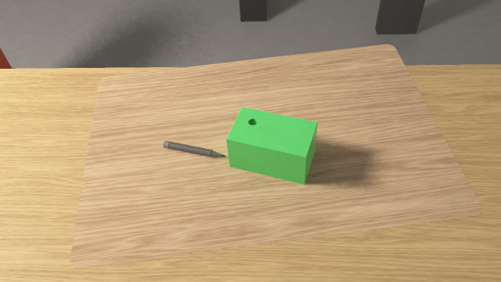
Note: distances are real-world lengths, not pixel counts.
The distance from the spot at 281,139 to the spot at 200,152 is 15.4 centimeters.
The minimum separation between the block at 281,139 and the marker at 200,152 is 1.3 centimeters.
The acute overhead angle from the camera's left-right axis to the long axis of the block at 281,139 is 19°.
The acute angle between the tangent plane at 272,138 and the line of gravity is 90°.
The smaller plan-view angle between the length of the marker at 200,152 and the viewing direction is 70°.
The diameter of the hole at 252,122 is 1.5 centimeters.
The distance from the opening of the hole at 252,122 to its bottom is 1.3 centimeters.
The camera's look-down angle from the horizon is 49°.
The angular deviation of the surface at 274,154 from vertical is 0°.
